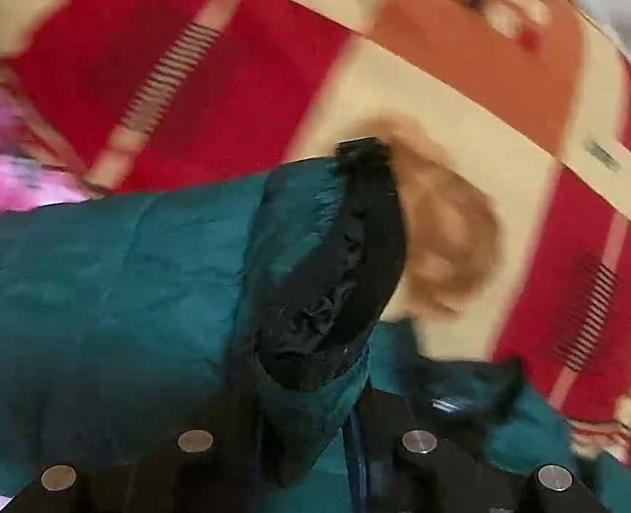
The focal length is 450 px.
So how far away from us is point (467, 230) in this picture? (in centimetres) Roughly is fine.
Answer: Roughly 44 centimetres.
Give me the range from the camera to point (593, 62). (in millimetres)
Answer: I'd estimate 464 millimetres.
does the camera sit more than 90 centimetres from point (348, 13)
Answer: No
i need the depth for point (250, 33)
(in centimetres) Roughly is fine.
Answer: About 39 centimetres.
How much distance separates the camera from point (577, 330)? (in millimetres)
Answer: I'd say 480 millimetres.
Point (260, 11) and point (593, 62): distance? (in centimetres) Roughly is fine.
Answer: Looks like 43 centimetres.
